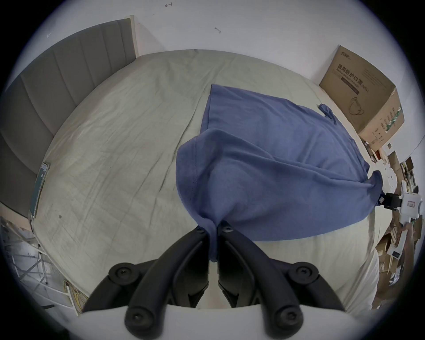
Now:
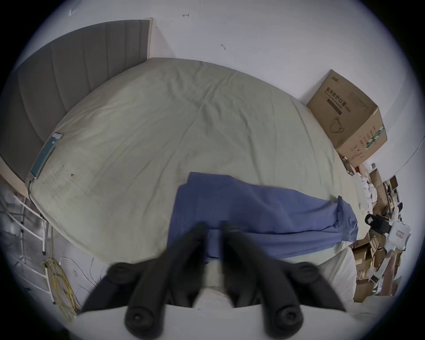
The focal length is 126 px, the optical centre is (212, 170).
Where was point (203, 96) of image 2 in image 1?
[202, 86]
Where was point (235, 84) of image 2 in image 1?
[238, 67]
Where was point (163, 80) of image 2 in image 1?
[151, 75]
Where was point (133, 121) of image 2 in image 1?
[112, 136]
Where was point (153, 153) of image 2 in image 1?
[136, 183]
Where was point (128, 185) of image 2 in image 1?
[112, 233]
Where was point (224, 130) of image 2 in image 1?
[235, 129]
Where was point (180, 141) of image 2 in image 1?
[172, 158]
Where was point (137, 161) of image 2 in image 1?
[118, 197]
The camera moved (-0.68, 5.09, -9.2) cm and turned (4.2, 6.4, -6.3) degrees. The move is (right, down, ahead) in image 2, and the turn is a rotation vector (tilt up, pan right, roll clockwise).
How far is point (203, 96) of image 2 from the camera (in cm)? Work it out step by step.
Match in image 1: (202, 86)
Lens distortion: too large to triangulate
Depth by eye ≈ 39.5 cm
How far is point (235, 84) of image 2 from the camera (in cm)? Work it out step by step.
Match in image 1: (238, 67)
Lens distortion: too large to triangulate
Depth by eye ≈ 55.3 cm
